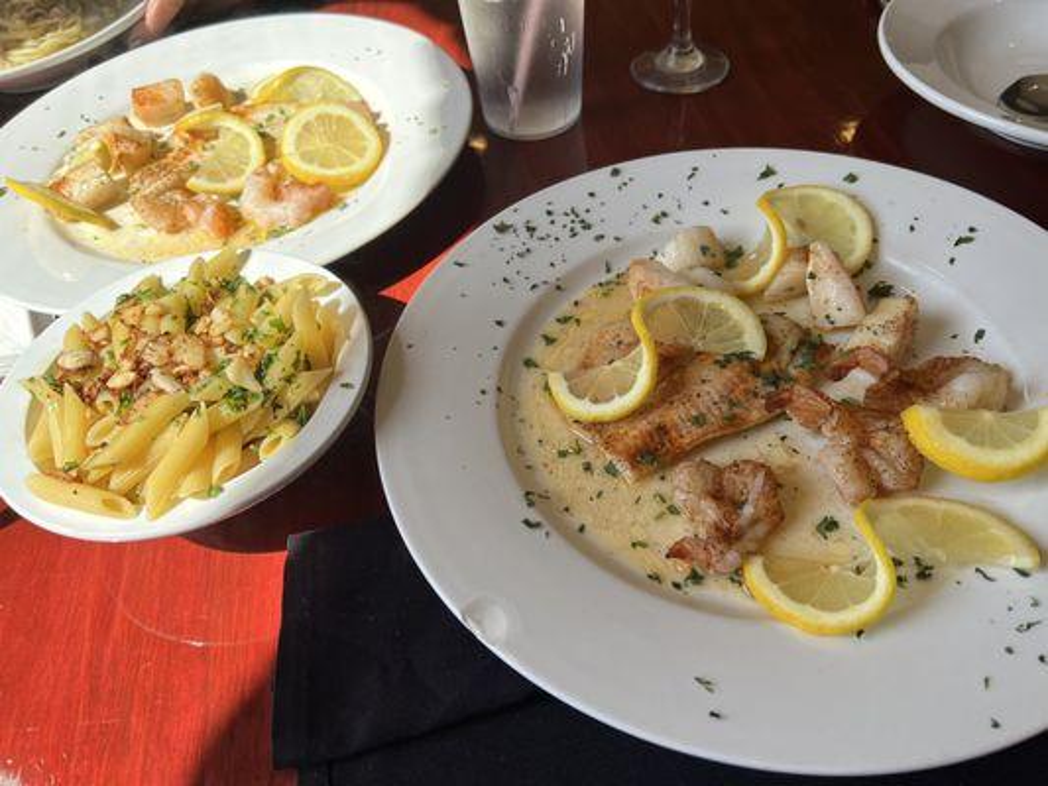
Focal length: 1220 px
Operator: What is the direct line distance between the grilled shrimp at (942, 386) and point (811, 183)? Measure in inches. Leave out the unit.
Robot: 5
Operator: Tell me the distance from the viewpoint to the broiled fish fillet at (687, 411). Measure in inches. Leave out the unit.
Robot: 20
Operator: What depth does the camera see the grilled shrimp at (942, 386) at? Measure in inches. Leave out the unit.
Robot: 19
